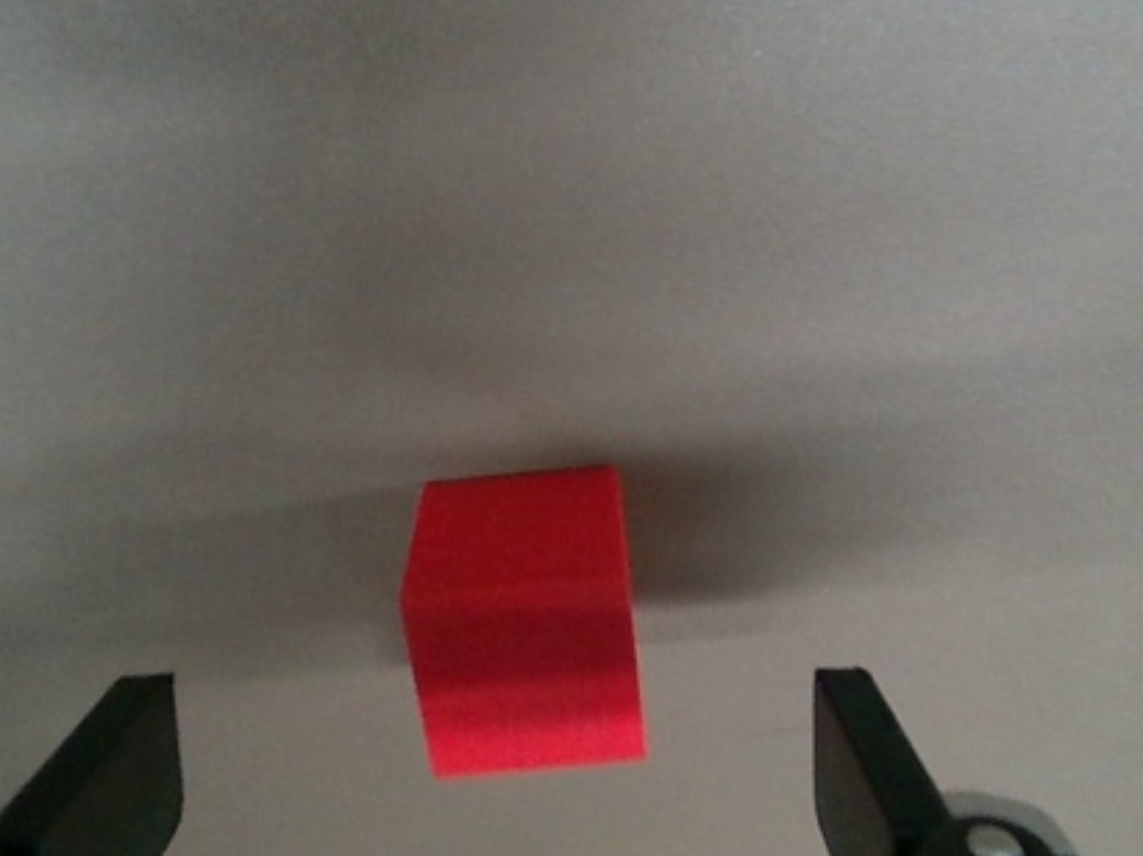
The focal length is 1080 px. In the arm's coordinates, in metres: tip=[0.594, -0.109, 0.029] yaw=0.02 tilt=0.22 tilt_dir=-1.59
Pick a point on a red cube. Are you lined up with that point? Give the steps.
Red cube: at (515, 590)
Spot straight below the gripper: (499, 667)
Error right in the picture ≈ 0.002 m
Error up in the picture ≈ 0.013 m
Picture right, in the arm's axes = (cos(yaw), sin(yaw)) = (cos(0.02), sin(0.02)) = (1.000, 0.020)
Picture up, in the arm's axes = (-sin(yaw), cos(yaw)) = (-0.020, 1.000)
Move = error right × picture right + error up × picture up = 0.002 × (1.000, 0.020) + 0.013 × (-0.020, 1.000) = (0.002, 0.013) m
New position = tip + move = (0.594, -0.109) + (0.002, 0.013) = (0.596, -0.096) m
Length of the move = √(0.002² + 0.013²) = 0.013 m
Lined up (within 0.02 m)? 0.013 < 0.02, so yes
